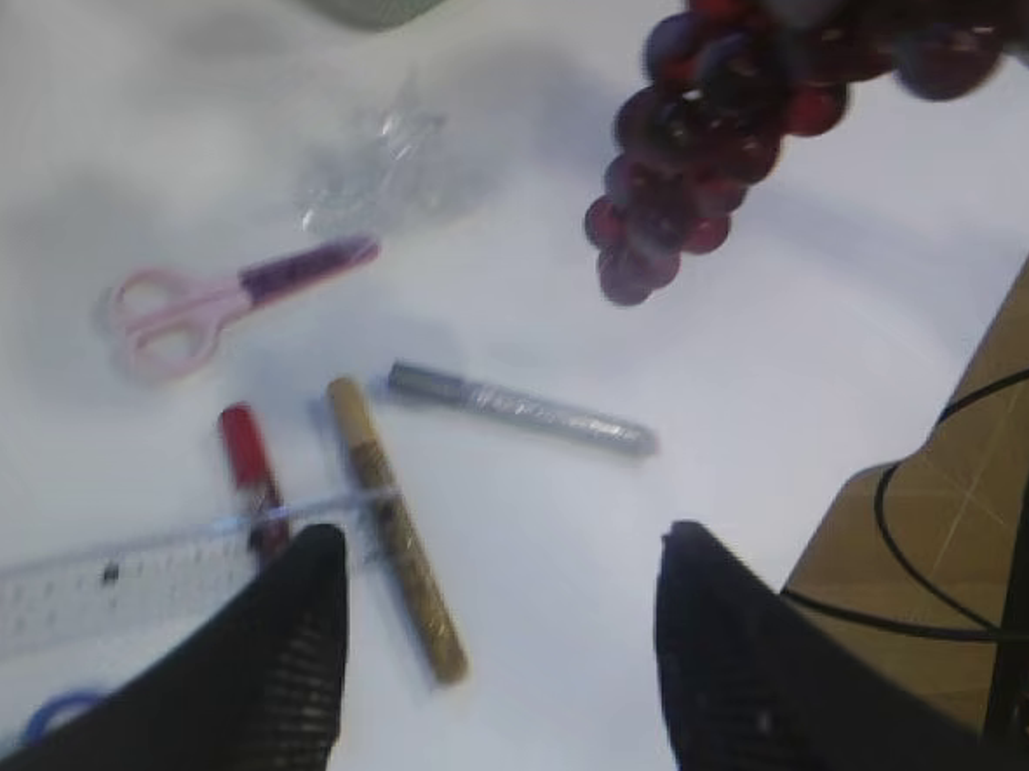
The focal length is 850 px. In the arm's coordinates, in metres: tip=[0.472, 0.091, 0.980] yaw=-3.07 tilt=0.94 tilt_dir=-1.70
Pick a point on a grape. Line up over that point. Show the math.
Grape: pixel (819, 107)
Spot straight below the gripper: (334, 759)
Error right in the picture ≈ 0.083 m
Error up in the picture ≈ 0.127 m
Picture right, in the arm's axes = (cos(yaw), sin(yaw)) = (cos(-3.07), sin(-3.07)) = (-0.997, -0.072)
Picture up, in the arm's axes = (-sin(yaw), cos(yaw)) = (0.072, -0.997)
Move = error right × picture right + error up × picture up = 0.083 × (-0.997, -0.072) + 0.127 × (0.072, -0.997) = (-0.074, -0.133) m
Goal = tip + move = (0.472, 0.091) + (-0.074, -0.133) = (0.398, -0.042) m
Distance to move = √((-0.074)² + (-0.133)²) = 0.152 m
Already lined up (within 0.02 m)? 0.152 ≥ 0.02, so no
